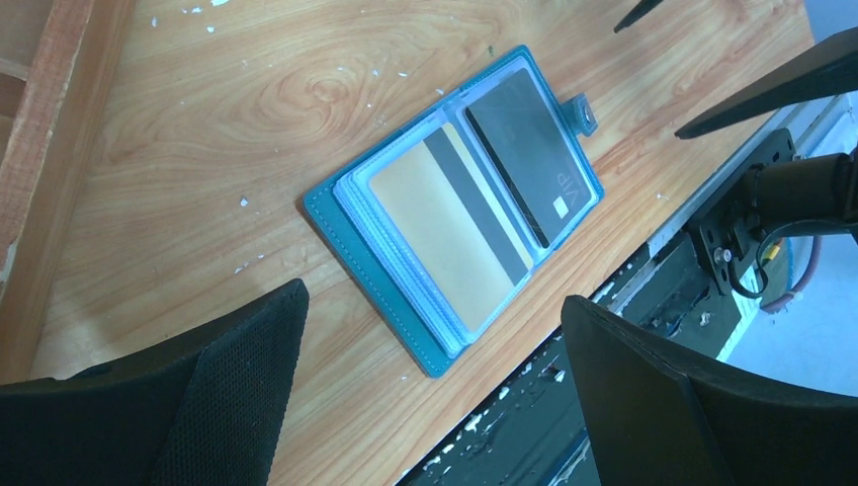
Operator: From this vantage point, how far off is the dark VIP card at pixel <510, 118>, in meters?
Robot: roughly 0.227 meters
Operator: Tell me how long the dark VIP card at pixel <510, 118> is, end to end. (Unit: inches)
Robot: roughly 3.3 inches
